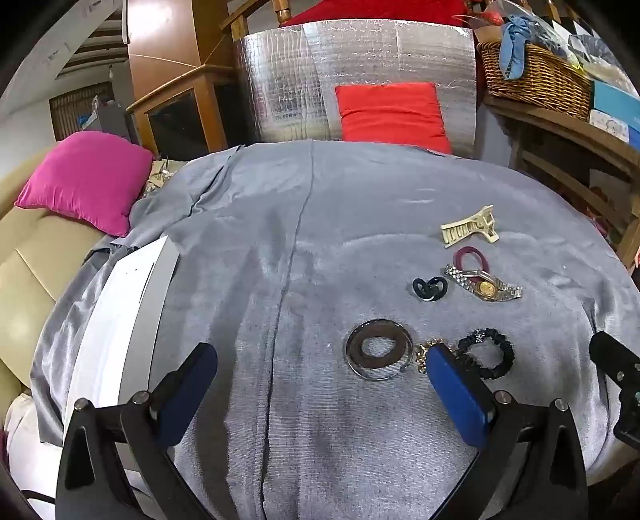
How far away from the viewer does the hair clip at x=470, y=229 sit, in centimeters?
29.9 cm from the camera.
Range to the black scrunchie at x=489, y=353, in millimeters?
Looks like 180 mm.
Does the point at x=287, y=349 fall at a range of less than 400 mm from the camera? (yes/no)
yes
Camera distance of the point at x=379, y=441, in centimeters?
The point at x=379, y=441 sits about 15.1 cm away.
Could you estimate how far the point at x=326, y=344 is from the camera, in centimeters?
Looks like 22.2 cm.
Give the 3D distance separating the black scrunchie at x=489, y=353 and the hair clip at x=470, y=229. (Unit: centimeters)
About 19.2 cm.
